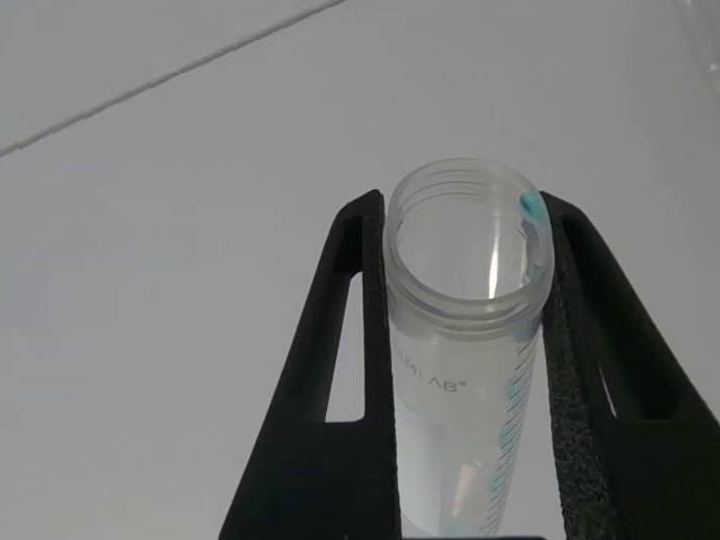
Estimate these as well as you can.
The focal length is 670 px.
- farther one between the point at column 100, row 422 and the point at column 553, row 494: The point at column 100, row 422
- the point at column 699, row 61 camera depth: 0.35 m
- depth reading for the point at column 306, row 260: 0.41 m
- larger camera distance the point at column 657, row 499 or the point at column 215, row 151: The point at column 215, row 151
